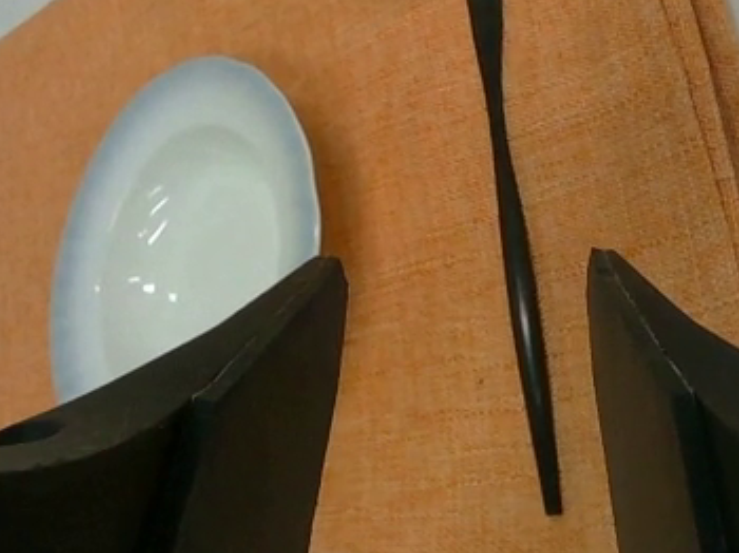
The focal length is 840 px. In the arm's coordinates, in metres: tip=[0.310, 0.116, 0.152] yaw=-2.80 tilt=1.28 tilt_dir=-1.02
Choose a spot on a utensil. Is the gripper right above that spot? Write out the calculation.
Utensil: pixel (509, 201)
Where the gripper would land: (725, 340)
Offset right in the picture ~ -0.068 m
Offset up in the picture ~ 0.053 m
Picture right, in the arm's axes = (cos(yaw), sin(yaw)) = (cos(-2.80), sin(-2.80)) = (-0.942, -0.335)
Picture up, in the arm's axes = (-sin(yaw), cos(yaw)) = (0.335, -0.942)
Move = offset right * picture right + offset up * picture up = -0.068 * (-0.942, -0.335) + 0.053 * (0.335, -0.942) = (0.082, -0.027) m
Goal = tip + move = (0.310, 0.116) + (0.082, -0.027) = (0.392, 0.089) m
Length of the move = sqrt(0.082**2 + (-0.027)**2) = 0.086 m
Lined up (within 0.02 m)? 0.086 >= 0.02, so no
